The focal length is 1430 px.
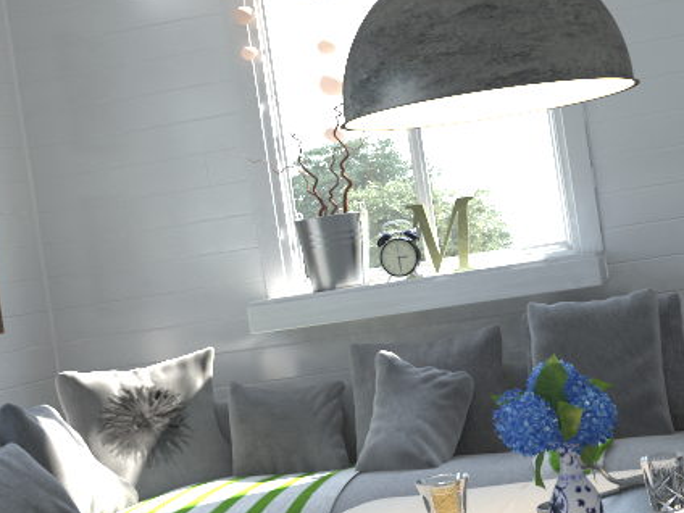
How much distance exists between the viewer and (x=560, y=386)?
2.76 meters

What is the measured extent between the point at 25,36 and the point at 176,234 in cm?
114

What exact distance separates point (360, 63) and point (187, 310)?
12.5 feet

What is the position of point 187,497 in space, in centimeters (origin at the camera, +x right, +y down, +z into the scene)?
(-56, 89, 532)

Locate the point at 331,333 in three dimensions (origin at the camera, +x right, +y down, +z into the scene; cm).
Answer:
(-4, 33, 623)

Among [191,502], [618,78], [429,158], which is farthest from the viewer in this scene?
[429,158]

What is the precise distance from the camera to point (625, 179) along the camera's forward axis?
5871 mm

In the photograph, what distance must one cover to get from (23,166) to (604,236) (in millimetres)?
2617

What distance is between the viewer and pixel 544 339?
538 centimetres

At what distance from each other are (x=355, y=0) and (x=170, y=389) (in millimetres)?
1848

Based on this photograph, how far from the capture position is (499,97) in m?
3.12

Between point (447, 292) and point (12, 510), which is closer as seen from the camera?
point (12, 510)

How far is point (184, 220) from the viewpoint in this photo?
6.40 m

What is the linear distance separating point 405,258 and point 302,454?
90 cm

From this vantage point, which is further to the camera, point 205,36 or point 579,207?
point 205,36

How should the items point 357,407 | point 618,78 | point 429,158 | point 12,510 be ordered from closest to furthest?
point 618,78 < point 12,510 < point 357,407 < point 429,158

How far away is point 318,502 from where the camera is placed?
16.5 ft

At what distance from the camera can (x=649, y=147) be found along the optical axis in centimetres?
584

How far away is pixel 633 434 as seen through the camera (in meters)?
5.19

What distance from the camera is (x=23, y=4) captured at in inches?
259

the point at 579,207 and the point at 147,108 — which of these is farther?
the point at 147,108

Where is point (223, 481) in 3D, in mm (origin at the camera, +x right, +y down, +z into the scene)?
(-459, 878, 5624)

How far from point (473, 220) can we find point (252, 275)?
1004 mm
